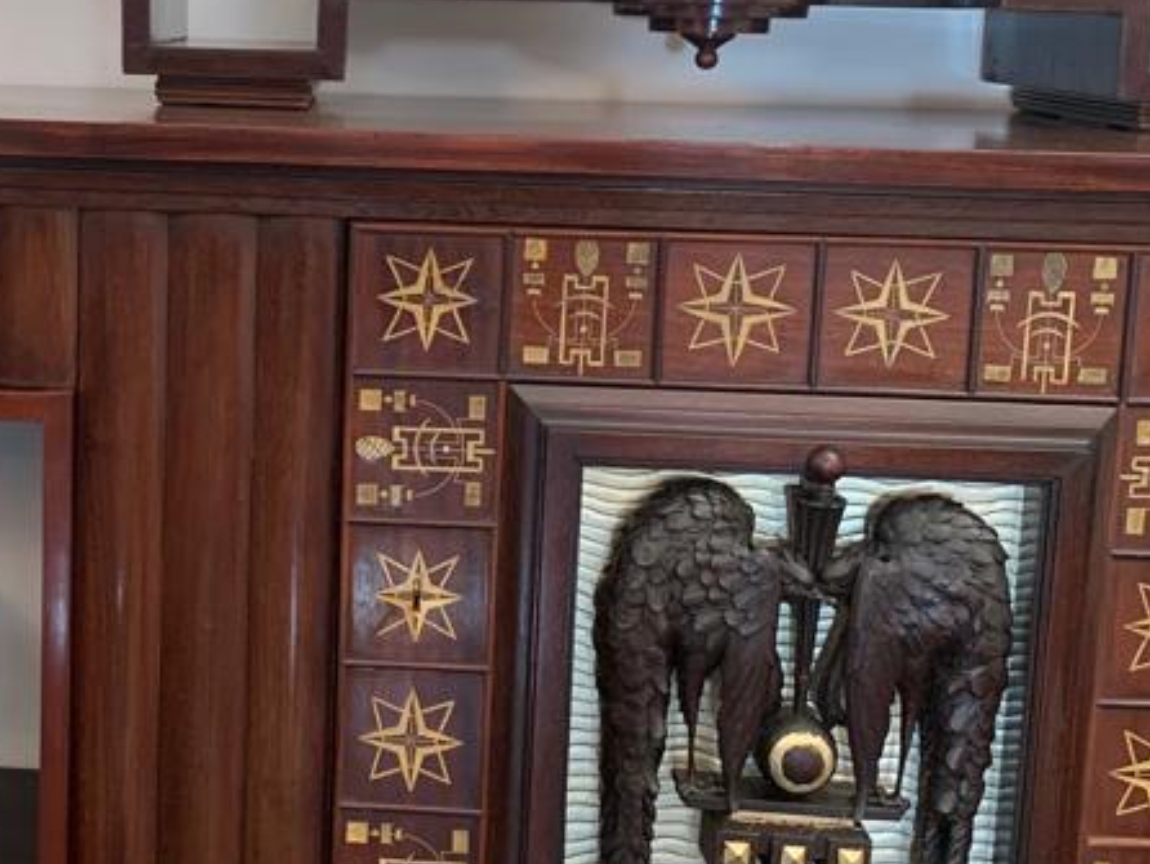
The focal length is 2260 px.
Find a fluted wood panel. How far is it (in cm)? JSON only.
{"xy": [204, 643], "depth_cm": 165.5}
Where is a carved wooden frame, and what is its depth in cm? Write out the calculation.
Position in the image: (779, 447)
Edge pixels: (493, 738), (1091, 579)
Span in the image = sqrt((1091 - 493)^2 + (738 - 579)^2) = 619 px
True span ≈ 43.9 cm
Depth = focal length * true span / span in the image = 2260 * 43.9 / 619 = 160.3 cm
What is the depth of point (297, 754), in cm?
165.8
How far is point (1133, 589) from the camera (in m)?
1.595
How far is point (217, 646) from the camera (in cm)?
165.5
